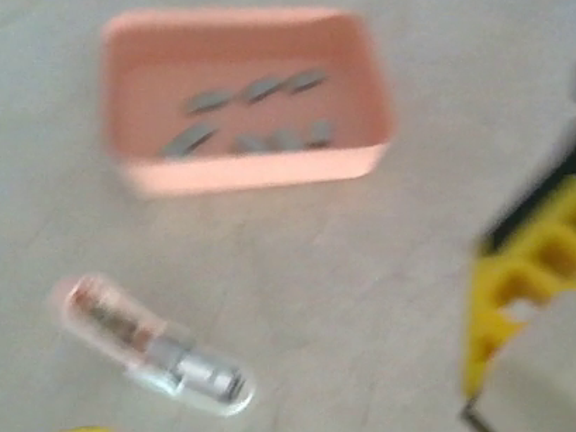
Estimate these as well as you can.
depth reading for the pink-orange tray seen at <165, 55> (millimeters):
403
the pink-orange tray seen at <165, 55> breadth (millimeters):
187
